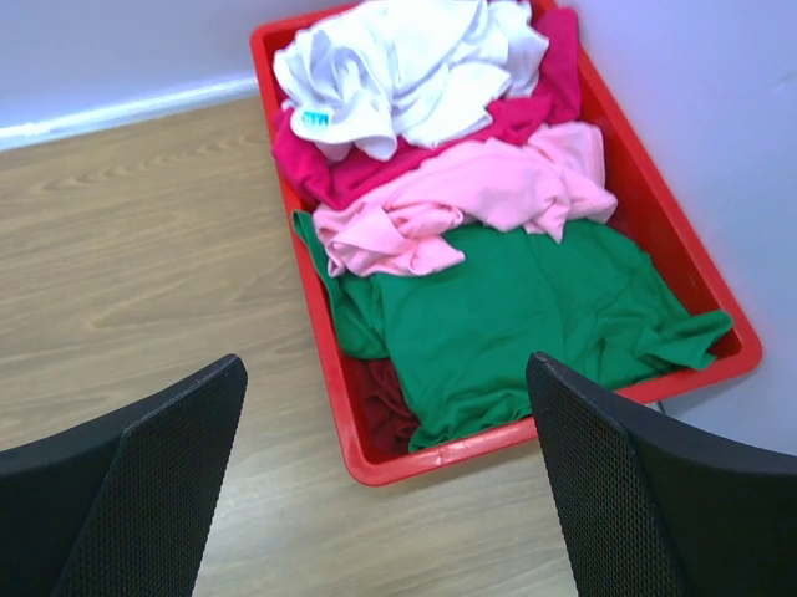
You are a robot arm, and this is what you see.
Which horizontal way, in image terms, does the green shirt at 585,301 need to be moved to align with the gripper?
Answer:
Left
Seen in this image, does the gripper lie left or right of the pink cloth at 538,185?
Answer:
Left
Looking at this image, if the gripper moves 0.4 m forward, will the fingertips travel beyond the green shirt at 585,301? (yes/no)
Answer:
Yes
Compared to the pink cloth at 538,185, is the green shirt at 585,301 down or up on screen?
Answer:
Down
